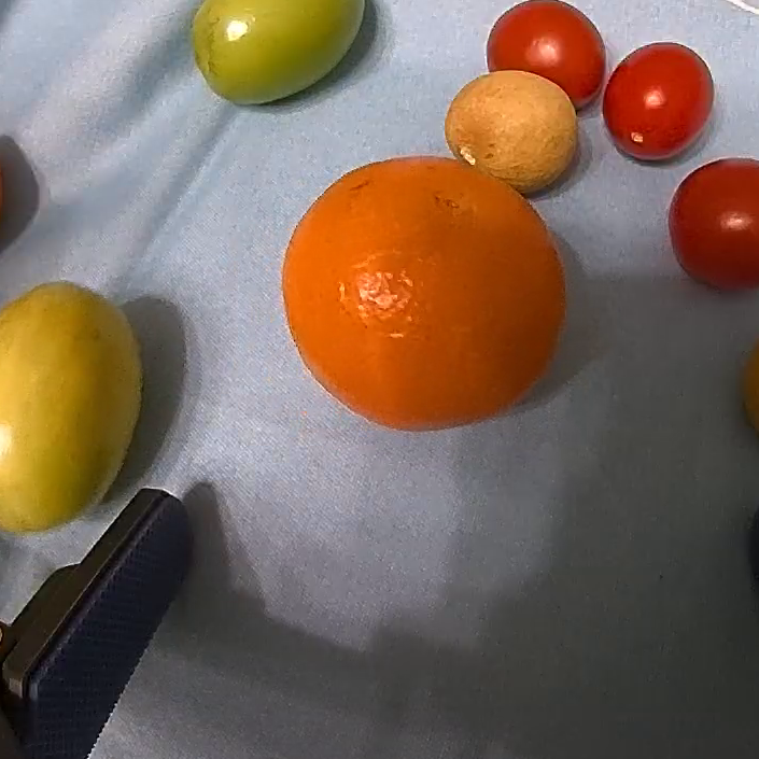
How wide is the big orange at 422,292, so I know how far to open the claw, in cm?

4.2 centimetres

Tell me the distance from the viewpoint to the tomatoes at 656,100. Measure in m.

0.135 metres

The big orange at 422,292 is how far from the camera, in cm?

8.9 centimetres

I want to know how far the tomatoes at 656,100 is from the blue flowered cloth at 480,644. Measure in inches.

4.5 inches

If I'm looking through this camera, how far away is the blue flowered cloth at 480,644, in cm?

9.9 centimetres

